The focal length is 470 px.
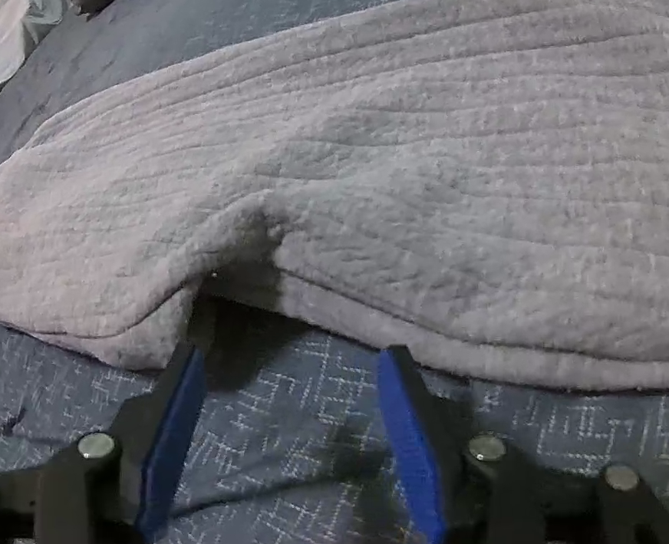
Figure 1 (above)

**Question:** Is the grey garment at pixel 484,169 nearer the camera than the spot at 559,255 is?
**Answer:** No

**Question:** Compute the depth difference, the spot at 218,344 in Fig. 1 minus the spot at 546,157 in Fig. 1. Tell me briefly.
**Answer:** Roughly 0.055m.

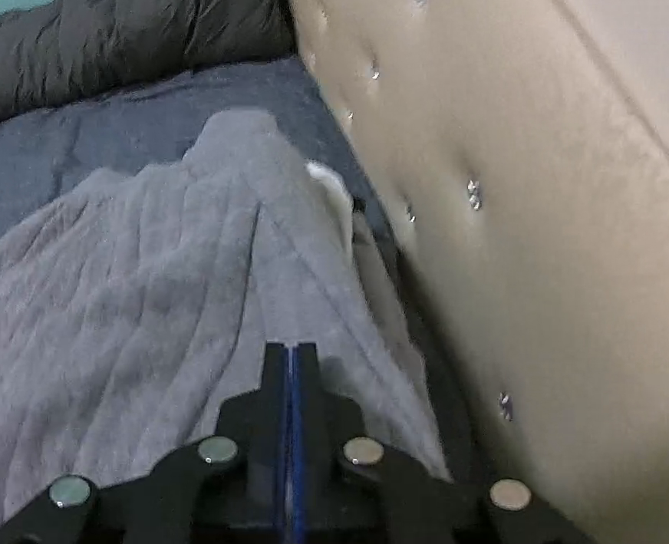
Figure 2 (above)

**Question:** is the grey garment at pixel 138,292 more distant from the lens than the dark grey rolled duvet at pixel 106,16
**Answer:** No

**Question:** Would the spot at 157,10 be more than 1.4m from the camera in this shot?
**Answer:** No

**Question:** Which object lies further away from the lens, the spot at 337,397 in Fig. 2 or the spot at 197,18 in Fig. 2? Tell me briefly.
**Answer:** The spot at 197,18 in Fig. 2.

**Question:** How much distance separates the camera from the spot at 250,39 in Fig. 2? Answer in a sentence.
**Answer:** Its depth is about 0.719m.

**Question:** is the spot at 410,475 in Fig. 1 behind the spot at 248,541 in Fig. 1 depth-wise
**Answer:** No

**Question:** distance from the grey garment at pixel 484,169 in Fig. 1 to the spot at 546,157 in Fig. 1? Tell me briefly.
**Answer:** About 0.025m.

